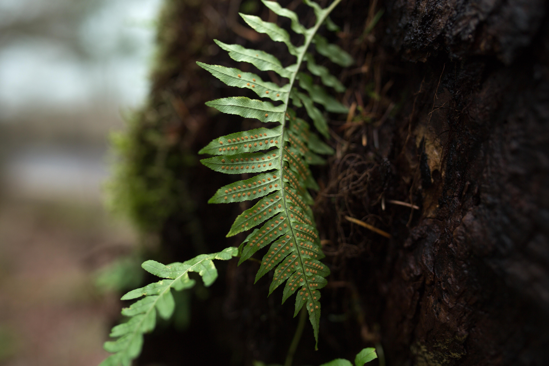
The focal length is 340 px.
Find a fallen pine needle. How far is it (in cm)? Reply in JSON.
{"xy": [368, 226], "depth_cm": 13.6}
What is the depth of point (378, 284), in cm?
14.3
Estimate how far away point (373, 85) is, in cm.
14.9
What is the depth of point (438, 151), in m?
0.117
